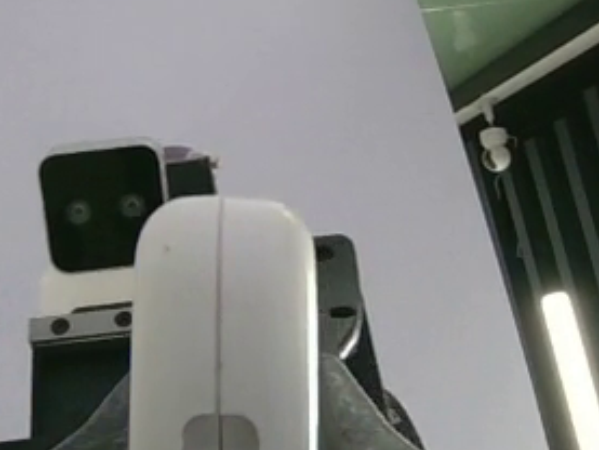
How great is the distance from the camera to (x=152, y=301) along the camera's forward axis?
83mm

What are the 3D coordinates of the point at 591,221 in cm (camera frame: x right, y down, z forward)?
(87.1, -0.8, 282.9)

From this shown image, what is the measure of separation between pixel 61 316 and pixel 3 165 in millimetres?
664

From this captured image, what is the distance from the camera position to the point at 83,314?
0.29m

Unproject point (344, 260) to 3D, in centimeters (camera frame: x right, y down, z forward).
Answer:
(1.3, 1.1, 28.2)

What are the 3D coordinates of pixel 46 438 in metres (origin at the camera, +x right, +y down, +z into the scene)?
(-0.076, 0.064, 0.274)

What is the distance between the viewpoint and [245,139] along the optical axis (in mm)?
1002

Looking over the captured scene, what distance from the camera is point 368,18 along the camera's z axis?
1.08 m

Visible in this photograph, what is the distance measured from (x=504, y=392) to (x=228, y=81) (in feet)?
1.51

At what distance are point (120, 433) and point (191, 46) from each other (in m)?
0.92

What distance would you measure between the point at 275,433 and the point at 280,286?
0.01 m

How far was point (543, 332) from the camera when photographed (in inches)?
119.03

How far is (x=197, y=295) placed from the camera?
0.272 feet

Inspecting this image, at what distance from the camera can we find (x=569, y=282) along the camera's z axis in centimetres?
291.8

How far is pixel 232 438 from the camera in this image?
80 millimetres

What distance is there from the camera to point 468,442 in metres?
1.01
